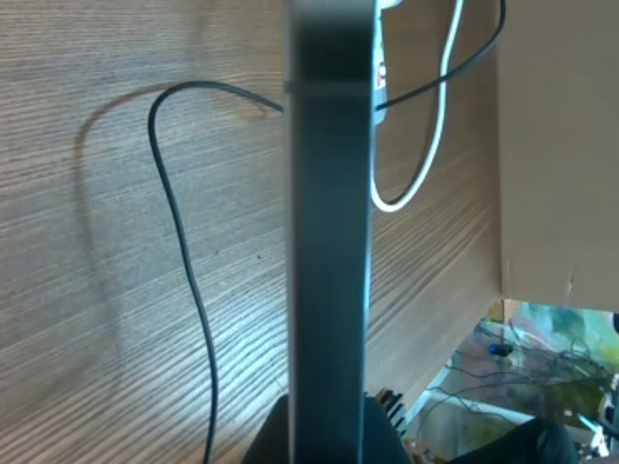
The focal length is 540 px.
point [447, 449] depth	2.130 m
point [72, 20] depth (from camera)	0.303 m
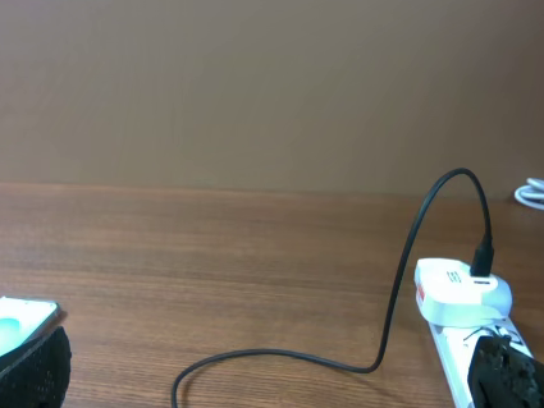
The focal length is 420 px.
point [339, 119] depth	0.595 m
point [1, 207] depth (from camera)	0.592 m
